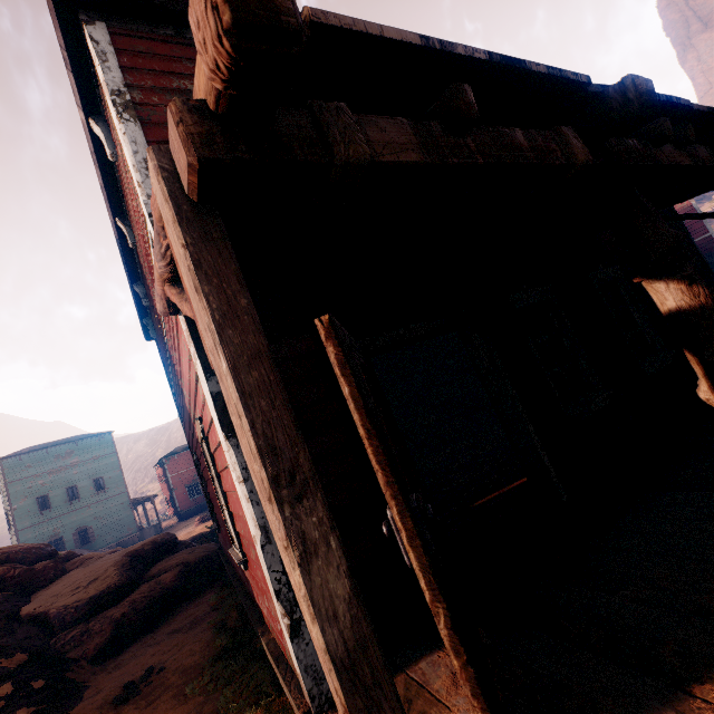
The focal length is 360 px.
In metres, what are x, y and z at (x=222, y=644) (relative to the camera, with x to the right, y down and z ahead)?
(-2.32, 4.97, 6.17)

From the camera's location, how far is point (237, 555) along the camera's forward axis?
407 centimetres

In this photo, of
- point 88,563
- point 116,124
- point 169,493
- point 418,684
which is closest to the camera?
point 418,684

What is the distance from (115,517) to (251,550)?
129ft

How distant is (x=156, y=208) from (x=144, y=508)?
4532 cm

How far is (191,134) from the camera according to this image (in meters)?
0.94

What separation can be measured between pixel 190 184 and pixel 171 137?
0.52 feet

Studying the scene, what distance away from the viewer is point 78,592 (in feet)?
28.9

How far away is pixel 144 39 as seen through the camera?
3.56m

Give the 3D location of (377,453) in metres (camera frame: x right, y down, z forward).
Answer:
(0.10, 0.46, 1.68)

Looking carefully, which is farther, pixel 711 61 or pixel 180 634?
pixel 711 61

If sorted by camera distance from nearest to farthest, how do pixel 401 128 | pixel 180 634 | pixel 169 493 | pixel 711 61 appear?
pixel 401 128
pixel 180 634
pixel 169 493
pixel 711 61

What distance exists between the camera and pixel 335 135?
1112 mm

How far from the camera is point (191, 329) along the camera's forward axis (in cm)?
278

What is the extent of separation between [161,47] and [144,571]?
1224cm

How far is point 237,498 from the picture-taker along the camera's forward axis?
3.11 metres

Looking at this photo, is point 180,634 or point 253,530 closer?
point 253,530

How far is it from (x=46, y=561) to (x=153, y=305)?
10025mm

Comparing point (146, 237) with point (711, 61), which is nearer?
point (146, 237)

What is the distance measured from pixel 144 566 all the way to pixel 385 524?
12684 mm

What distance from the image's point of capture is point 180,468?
3978 cm

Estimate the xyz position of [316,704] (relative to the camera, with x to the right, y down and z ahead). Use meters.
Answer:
(-0.27, 2.26, 2.33)

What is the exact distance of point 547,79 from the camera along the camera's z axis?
156 cm
